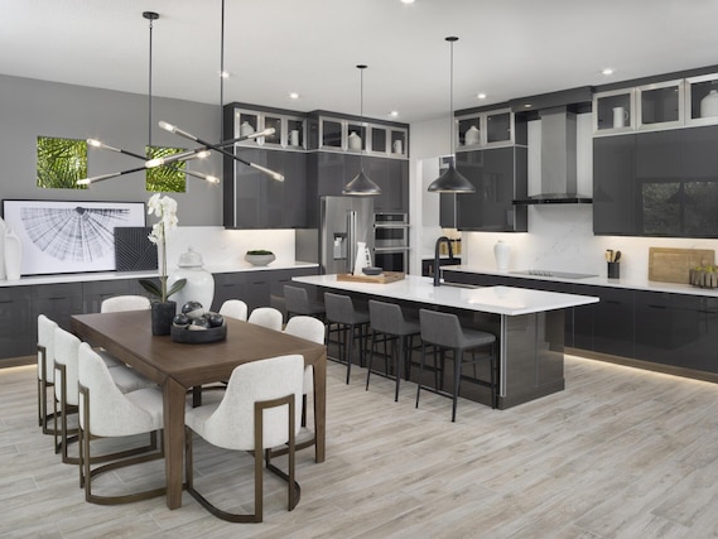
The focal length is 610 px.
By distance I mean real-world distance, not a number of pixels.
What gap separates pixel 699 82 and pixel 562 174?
1.75 meters

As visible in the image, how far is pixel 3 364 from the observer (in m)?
6.34

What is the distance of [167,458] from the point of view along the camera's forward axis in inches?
129

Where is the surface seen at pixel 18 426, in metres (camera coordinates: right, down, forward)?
(-2.56, 1.17, 4.67)

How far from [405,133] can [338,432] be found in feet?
20.8

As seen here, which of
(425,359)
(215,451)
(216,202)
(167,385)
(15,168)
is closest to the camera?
(167,385)

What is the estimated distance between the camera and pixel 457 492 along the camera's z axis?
11.5 ft

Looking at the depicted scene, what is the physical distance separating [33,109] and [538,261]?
6.27 metres

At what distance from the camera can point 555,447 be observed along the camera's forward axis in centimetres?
421

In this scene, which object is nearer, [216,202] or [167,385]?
[167,385]

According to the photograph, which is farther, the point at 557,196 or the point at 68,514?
the point at 557,196

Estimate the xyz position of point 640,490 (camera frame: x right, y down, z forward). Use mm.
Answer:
(1630, 1279, 3524)

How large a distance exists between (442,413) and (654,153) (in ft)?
12.2

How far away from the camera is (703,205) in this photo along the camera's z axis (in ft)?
19.9

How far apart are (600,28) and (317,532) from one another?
4323 mm

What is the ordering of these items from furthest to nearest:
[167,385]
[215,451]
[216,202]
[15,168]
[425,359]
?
[216,202]
[15,168]
[425,359]
[215,451]
[167,385]

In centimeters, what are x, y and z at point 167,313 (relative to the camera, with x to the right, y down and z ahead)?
(-129, 30, 417)

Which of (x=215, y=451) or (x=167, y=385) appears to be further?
(x=215, y=451)

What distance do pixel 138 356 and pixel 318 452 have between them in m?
1.27

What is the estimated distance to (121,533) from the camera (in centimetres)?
306

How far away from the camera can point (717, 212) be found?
5979 mm

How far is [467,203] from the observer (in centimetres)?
843

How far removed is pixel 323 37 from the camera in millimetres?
5242
